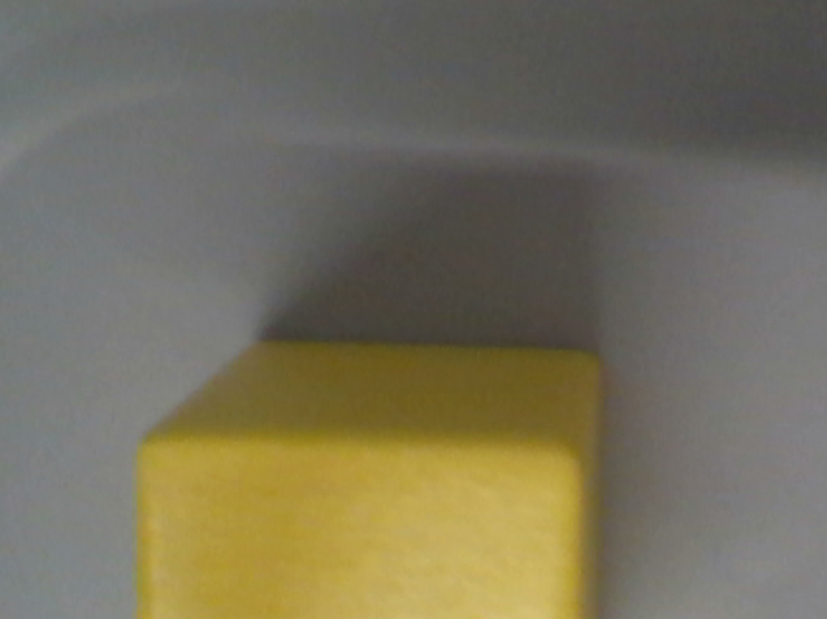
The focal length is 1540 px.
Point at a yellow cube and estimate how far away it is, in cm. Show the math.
Pixel: (364, 518)
Edge pixels: (140, 556), (589, 556)
Size in the image = 589 − 140 = 449 px
Physical size ≈ 4.4 cm
Distance = focal length × physical size / size in the image = 1540 × 4.4 / 449 = 15.1 cm
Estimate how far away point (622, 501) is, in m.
0.201
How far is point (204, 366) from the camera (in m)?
0.203
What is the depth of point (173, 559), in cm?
15.3
